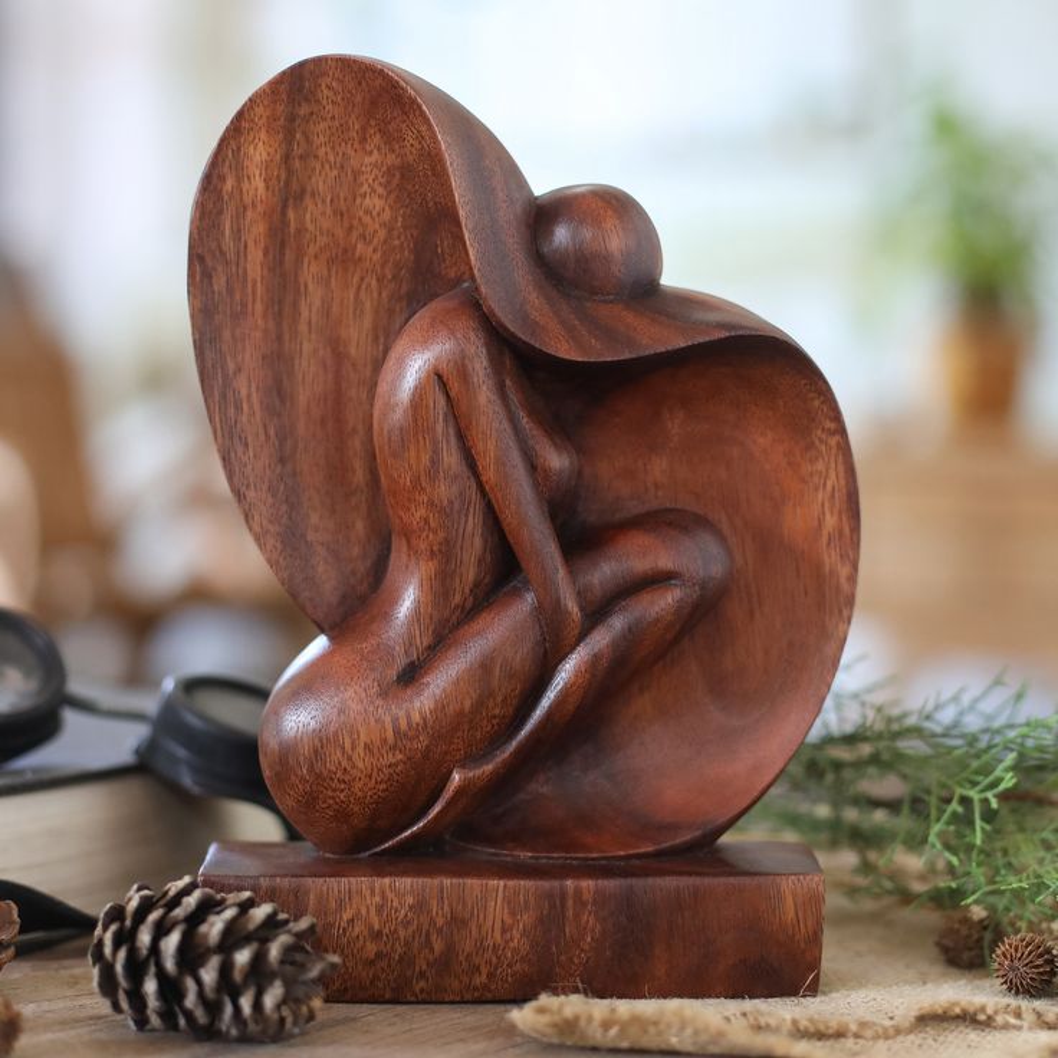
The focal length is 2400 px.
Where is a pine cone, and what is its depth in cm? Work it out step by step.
Location: (207, 962)
Edges: (92, 942), (319, 982)
Span in the image = √((319 - 92)² + (982 - 942)²) = 230 px
Real span ≈ 5.7 cm
Depth = focal length × real span / span in the image = 2400 × 5.7 / 230 = 59.5 cm
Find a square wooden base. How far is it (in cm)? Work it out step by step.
Location: (549, 919)
Edges: (200, 876), (821, 932)
Span in the image = √((821 - 200)² + (932 - 876)²) = 624 px
Real span ≈ 16.6 cm
Depth = focal length × real span / span in the image = 2400 × 16.6 / 624 = 63.8 cm
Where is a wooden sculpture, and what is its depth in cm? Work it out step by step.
Location: (513, 559)
Edges: (362, 63), (650, 991)
Span in the image = √((650 - 362)² + (991 - 63)²) = 972 px
Real span ≈ 27.0 cm
Depth = focal length × real span / span in the image = 2400 × 27.0 / 972 = 66.7 cm
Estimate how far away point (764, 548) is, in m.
0.681
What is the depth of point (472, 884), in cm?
63.8
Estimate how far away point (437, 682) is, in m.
0.650
